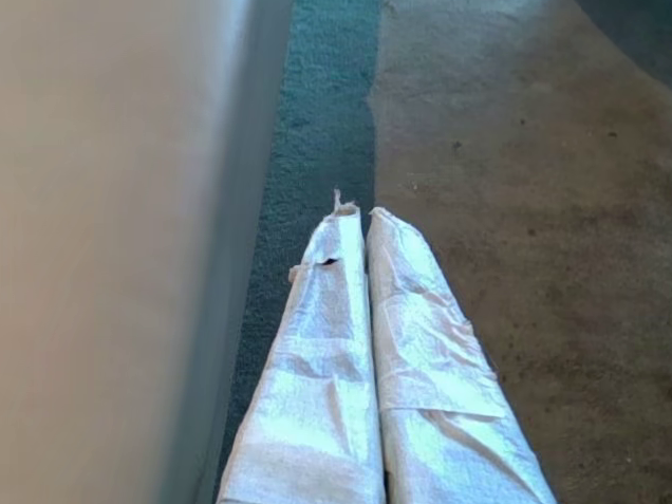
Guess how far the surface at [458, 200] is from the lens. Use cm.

~88.4 centimeters

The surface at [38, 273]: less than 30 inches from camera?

yes

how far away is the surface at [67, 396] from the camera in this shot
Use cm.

~29.1 centimeters

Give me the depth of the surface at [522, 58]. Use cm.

~102.7 centimeters

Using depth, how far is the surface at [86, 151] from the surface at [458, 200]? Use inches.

~23.7 inches

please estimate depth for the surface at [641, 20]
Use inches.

~42.6 inches

